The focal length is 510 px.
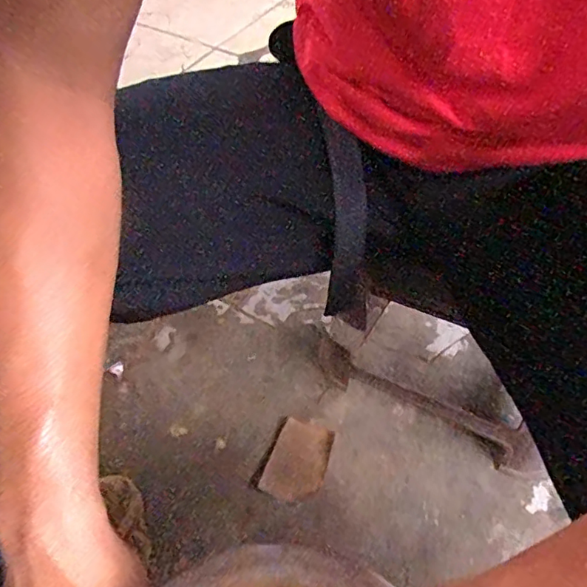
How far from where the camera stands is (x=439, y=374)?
0.728 meters

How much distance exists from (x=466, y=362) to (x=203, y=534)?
0.417 m

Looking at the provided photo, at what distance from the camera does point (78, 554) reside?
24.1 centimetres

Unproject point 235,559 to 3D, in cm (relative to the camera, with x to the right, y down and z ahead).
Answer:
(-4.7, 21.5, 41.7)

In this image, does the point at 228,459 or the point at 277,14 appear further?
the point at 277,14

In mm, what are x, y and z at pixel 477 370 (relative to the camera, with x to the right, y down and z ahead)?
(258, 107, 722)

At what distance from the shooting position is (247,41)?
1438 mm

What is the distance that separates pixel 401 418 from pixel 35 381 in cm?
54.0

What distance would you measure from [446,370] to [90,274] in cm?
57.5

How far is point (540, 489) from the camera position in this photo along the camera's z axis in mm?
624

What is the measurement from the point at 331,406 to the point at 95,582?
481mm

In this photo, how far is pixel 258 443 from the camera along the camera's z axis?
0.680 meters

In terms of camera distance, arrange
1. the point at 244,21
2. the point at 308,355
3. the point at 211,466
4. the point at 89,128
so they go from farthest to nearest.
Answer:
the point at 244,21, the point at 308,355, the point at 211,466, the point at 89,128

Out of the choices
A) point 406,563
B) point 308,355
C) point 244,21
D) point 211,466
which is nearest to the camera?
point 406,563

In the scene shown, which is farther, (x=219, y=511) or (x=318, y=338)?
(x=318, y=338)

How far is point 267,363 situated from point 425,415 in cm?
23.4

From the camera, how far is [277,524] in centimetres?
60.7

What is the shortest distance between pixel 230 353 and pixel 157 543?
271 millimetres

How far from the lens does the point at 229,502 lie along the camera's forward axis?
0.630 metres

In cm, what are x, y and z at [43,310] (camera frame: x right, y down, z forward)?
(-12.1, 0.8, 24.8)

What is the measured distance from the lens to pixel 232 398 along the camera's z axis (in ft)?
2.367

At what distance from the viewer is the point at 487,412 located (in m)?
0.682
